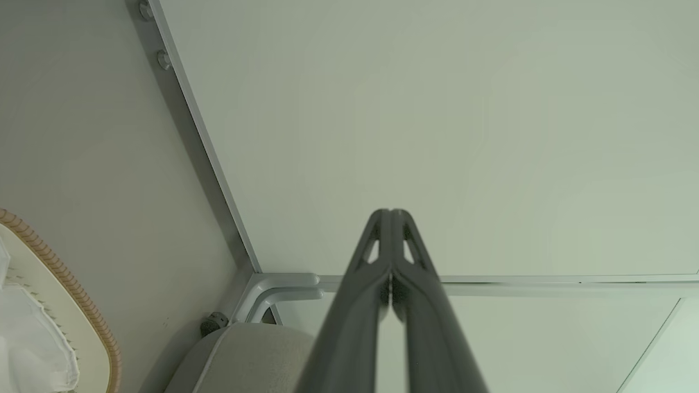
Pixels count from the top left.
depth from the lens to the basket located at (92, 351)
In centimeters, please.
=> I'd say 41.3 centimeters.
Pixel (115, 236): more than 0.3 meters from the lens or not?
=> yes
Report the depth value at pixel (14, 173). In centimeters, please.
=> Roughly 45.2 centimeters from the viewpoint.
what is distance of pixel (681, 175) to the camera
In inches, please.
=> Somewhere near 23.7 inches.
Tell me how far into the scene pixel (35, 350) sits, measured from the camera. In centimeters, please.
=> About 40.3 centimeters from the camera.
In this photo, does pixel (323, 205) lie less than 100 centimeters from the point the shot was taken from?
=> yes
